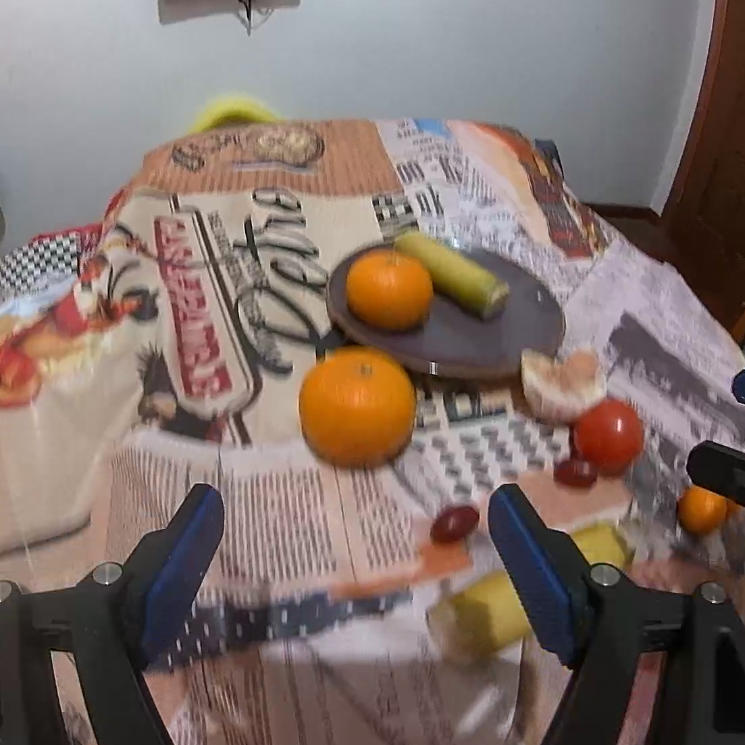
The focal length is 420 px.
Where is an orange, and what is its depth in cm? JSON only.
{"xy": [358, 400], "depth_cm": 21.6}
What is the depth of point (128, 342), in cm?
27.9
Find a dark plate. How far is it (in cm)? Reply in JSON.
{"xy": [452, 345], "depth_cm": 30.0}
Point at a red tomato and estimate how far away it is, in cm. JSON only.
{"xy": [610, 433], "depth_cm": 21.4}
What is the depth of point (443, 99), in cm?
117.6
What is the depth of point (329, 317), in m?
0.322
